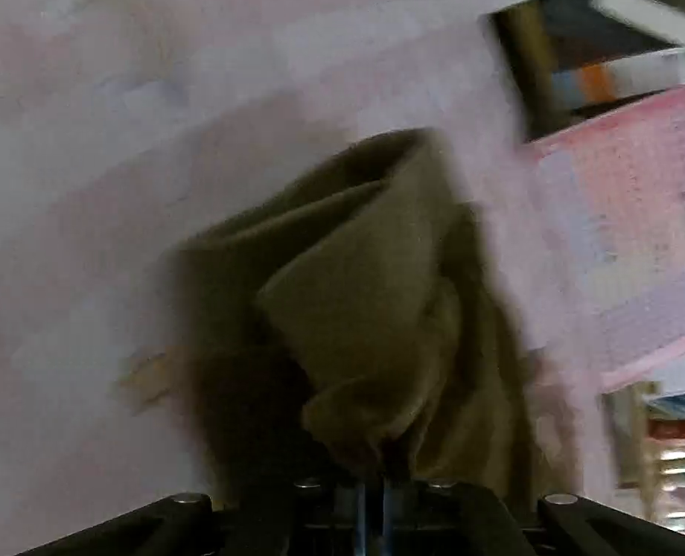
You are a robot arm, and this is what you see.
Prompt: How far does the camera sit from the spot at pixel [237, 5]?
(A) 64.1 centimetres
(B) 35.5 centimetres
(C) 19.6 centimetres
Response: C

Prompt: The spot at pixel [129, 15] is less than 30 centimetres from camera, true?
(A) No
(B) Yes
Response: B

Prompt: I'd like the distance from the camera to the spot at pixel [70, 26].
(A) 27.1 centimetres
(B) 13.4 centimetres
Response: B

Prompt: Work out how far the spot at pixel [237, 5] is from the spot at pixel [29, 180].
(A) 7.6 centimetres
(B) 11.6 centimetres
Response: B

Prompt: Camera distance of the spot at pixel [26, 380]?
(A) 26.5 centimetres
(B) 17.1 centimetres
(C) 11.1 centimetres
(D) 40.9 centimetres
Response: C

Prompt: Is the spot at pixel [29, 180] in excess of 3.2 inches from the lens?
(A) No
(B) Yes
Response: B

